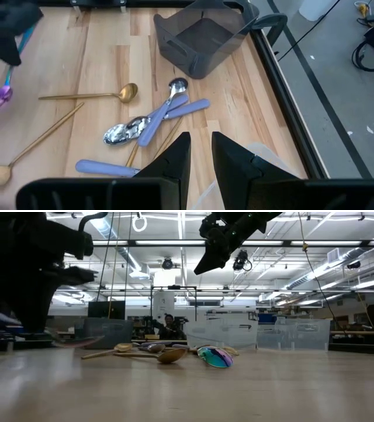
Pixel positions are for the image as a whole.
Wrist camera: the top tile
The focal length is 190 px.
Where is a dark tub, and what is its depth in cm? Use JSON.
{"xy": [201, 35], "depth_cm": 45.4}
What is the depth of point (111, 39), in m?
0.421
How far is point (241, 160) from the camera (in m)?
0.072
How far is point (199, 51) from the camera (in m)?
0.428
